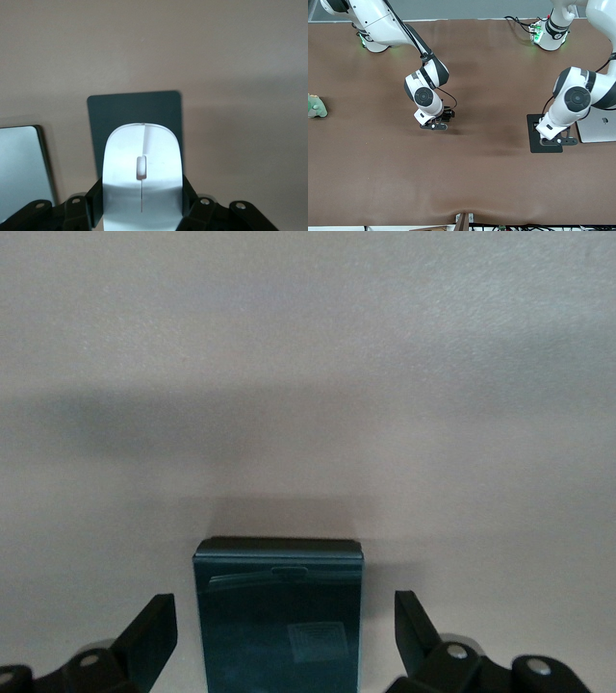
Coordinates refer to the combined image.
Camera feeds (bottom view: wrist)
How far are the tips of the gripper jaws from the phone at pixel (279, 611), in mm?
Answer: 6
